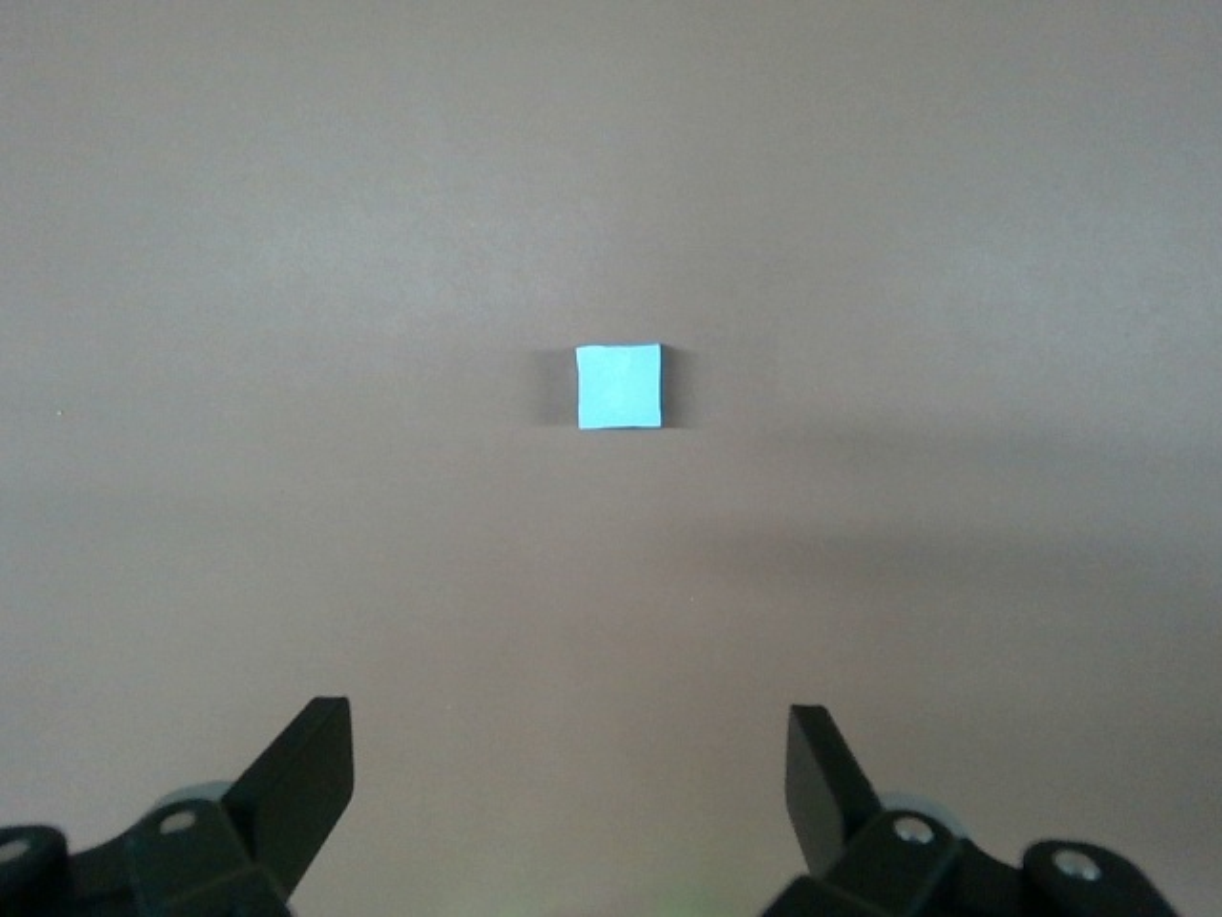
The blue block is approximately 58 mm in width.
